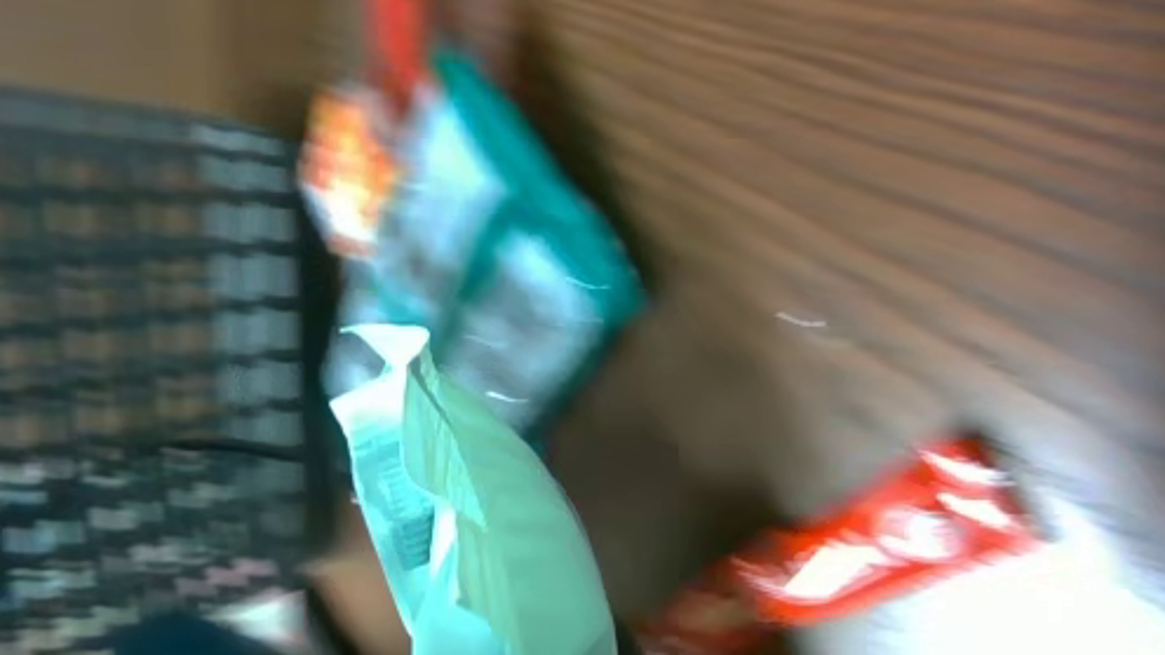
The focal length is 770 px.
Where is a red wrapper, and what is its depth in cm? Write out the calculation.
Location: (938, 520)
Endpoints: (864, 495), (899, 592)
Span in the image = sqrt((899 - 864)^2 + (592 - 495)^2) = 103 px
True span ≈ 3.0 cm
Depth = focal length * true span / span in the image = 770 * 3.0 / 103 = 22.4 cm
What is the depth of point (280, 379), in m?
0.515
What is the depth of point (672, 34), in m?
0.268
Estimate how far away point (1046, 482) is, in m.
0.188
